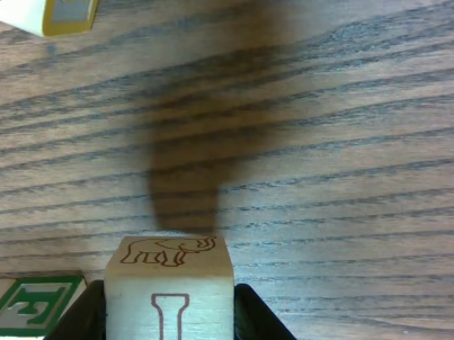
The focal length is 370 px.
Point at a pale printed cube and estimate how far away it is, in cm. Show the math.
Pixel: (168, 274)
Edge pixels: (107, 303), (232, 303)
Apparent span = 232 - 107 = 125 px
Physical span ~ 2.8 cm
Depth = focal length * physical span / apparent span = 370 * 2.8 / 125 = 8.3 cm
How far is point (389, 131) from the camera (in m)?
0.10
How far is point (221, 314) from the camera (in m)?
0.08
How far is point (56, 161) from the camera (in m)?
0.13
